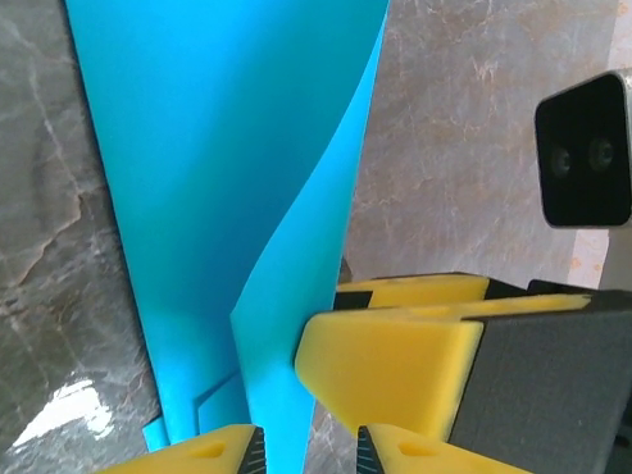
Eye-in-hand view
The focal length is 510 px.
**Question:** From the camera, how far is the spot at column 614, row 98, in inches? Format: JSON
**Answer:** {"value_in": 5.3}

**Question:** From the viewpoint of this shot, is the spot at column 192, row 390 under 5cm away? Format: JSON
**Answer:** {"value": false}

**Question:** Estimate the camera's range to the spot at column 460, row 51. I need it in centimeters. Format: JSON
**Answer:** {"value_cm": 21.6}

